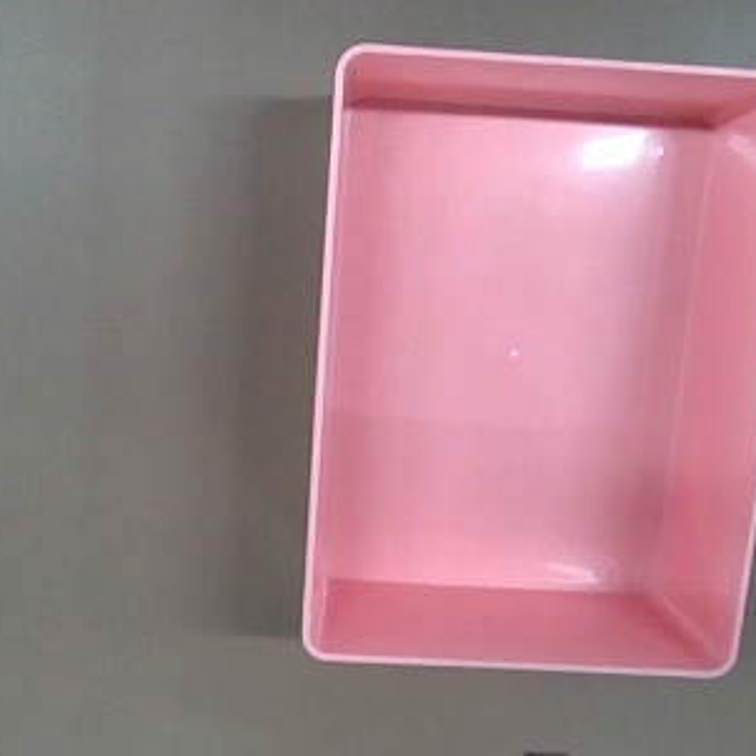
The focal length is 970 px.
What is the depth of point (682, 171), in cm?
57.4
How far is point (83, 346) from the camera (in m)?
0.59
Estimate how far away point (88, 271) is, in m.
0.58
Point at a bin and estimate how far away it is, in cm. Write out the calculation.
Position in the image: (516, 629)
Edges: (539, 669), (578, 60)
Size in pixels = √((578 - 539)² + (669 - 60)²) = 610 px
Actual size ≈ 32.4 cm
Distance from the camera = focal length × actual size / size in pixels = 970 × 32.4 / 610 = 51.5 cm
